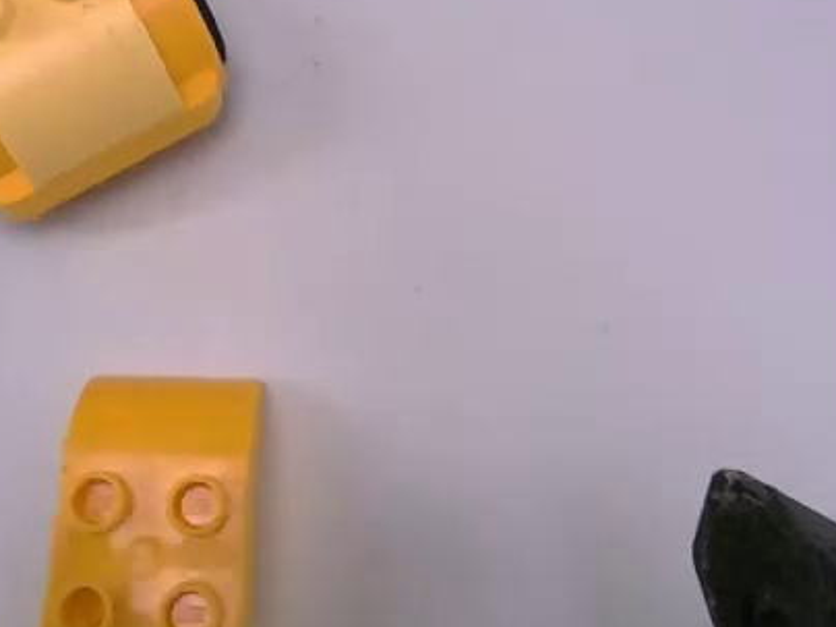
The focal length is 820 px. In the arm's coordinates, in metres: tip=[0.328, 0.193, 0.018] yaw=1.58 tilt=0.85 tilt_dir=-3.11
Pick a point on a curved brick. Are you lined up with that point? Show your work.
Curved brick: pixel (156, 551)
Where the gripper would land if lowered straight down: (314, 539)
Gap right in the image ≈ -0.024 m
Gap up in the image ≈ -0.002 m
Image right, in the arm's axes = (cos(yaw), sin(yaw)) = (cos(1.58), sin(1.58)) = (-0.009, 1.000)
Image up, in the arm's axes = (-sin(yaw), cos(yaw)) = (-1.000, -0.009)
Move = gap right * image right + gap up * image up = -0.024 * (-0.009, 1.000) + (-0.002) * (-1.000, -0.009) = (0.002, -0.024) m
New position = tip + move = (0.328, 0.193) + (0.002, -0.024) = (0.330, 0.169) m
Length of the move = sqrt(0.002^2 + (-0.024)^2) = 0.024 m
Lined up (within 0.02 m)? 0.024 >= 0.02, so no
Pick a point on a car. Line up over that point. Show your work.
Car: pixel (19, 1)
Where the gripper would land if lowered straight down: (314, 539)
Gap right in the image ≈ -0.051 m
Gap up in the image ≈ 0.089 m
Image right, in the arm's axes = (cos(yaw), sin(yaw)) = (cos(1.58), sin(1.58)) = (-0.009, 1.000)
Image up, in the arm's axes = (-sin(yaw), cos(yaw)) = (-1.000, -0.009)
Move = gap right * image right + gap up * image up = -0.051 * (-0.009, 1.000) + 0.089 * (-1.000, -0.009) = (-0.089, -0.052) m
New position = tip + move = (0.328, 0.193) + (-0.089, -0.052) = (0.239, 0.141) m
Length of the move = sqrt((-0.089)^2 + (-0.052)^2) = 0.103 m
Already lined up (within 0.02 m)? 0.103 >= 0.02, so no
